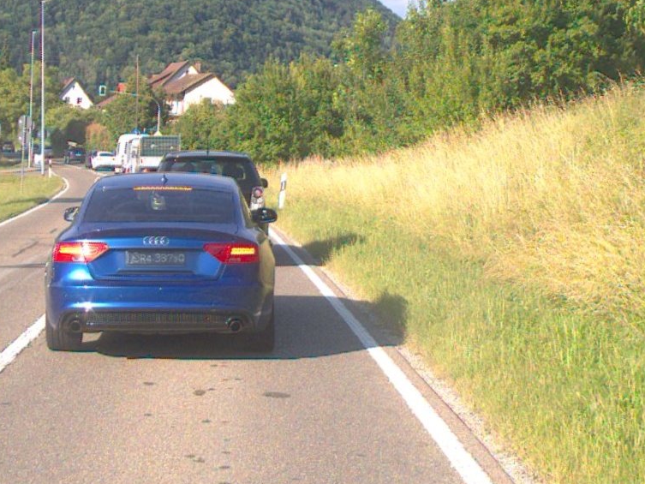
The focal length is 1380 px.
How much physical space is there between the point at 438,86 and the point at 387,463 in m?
32.9

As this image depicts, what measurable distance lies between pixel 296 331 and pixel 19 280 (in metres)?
5.98

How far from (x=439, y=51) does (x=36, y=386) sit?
118 ft

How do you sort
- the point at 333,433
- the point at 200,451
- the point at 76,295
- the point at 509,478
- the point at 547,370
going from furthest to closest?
the point at 76,295 > the point at 547,370 > the point at 333,433 > the point at 200,451 > the point at 509,478

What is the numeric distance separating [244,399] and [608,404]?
238 cm

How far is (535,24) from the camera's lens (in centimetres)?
4521

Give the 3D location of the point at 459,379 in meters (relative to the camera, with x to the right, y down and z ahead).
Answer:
(0.96, 0.92, 9.77)

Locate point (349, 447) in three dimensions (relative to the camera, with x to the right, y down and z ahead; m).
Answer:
(0.14, 1.05, 7.52)

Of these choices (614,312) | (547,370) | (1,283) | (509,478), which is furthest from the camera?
(1,283)

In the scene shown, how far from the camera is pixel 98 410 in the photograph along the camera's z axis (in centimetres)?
845

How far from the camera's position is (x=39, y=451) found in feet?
24.2

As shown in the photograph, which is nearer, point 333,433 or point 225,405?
point 333,433

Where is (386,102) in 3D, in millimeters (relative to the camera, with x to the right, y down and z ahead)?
(2210, -4610, 47701)

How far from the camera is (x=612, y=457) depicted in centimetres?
681

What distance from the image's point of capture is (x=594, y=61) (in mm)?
47336

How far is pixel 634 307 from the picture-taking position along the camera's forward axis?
462 inches

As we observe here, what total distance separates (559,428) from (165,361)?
3.86 meters

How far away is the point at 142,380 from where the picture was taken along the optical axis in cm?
976

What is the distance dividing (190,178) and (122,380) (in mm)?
2133

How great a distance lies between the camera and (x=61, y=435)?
780cm

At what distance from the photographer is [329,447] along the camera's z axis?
298 inches

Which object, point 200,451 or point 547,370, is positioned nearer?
point 200,451

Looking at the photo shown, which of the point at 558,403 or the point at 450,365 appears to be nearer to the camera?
the point at 558,403
